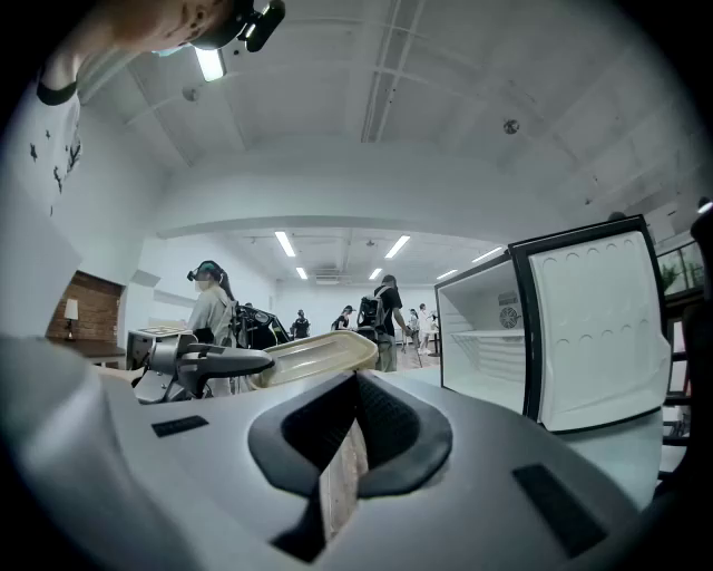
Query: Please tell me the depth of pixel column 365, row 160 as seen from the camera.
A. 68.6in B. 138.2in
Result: A. 68.6in
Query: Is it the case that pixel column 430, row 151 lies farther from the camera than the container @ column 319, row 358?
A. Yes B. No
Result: A. Yes
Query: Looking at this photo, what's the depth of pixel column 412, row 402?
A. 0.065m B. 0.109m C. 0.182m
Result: A. 0.065m
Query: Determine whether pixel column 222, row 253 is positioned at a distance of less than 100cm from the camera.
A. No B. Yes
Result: A. No
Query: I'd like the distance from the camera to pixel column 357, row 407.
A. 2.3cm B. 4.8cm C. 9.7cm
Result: C. 9.7cm
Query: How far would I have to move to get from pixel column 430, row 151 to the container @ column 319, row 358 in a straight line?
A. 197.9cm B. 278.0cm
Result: B. 278.0cm
